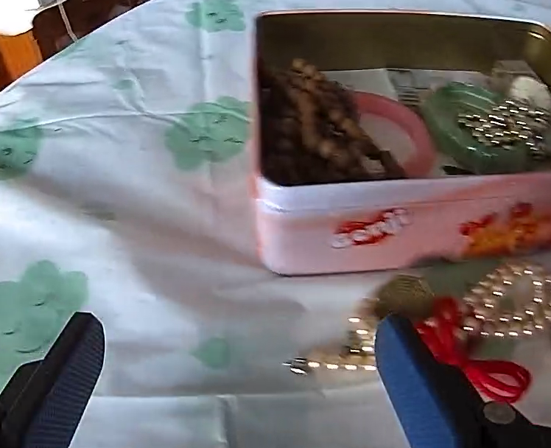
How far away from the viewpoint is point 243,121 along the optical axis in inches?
9.68

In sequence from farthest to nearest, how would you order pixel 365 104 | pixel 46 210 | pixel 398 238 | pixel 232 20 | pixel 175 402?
pixel 232 20
pixel 365 104
pixel 46 210
pixel 398 238
pixel 175 402

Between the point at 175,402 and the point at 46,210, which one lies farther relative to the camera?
the point at 46,210

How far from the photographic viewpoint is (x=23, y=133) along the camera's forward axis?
0.23m

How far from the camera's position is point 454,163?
0.716 feet

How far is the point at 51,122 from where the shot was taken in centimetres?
23.9

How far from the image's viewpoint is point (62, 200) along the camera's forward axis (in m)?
0.20

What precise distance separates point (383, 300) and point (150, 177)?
12.3cm

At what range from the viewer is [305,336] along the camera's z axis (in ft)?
0.52

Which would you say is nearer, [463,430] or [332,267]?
[463,430]

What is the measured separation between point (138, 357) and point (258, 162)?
0.258 ft

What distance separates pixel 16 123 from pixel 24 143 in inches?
1.08

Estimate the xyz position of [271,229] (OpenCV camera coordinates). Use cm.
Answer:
(-0.1, 0.2, 16.2)

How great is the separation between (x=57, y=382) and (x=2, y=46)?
1.28 meters

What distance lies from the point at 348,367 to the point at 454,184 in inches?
2.84

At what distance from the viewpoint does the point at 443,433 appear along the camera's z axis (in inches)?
2.88

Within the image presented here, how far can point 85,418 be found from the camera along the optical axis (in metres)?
0.13

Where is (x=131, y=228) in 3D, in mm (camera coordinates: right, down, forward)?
(-61, 2, 187)

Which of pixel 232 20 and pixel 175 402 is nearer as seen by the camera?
pixel 175 402

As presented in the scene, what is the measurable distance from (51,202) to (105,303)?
0.07 m

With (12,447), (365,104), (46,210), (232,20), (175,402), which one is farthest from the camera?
(232,20)

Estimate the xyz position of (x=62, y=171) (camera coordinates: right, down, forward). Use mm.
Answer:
(-108, -26, 212)

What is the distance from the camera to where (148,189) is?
20.7cm
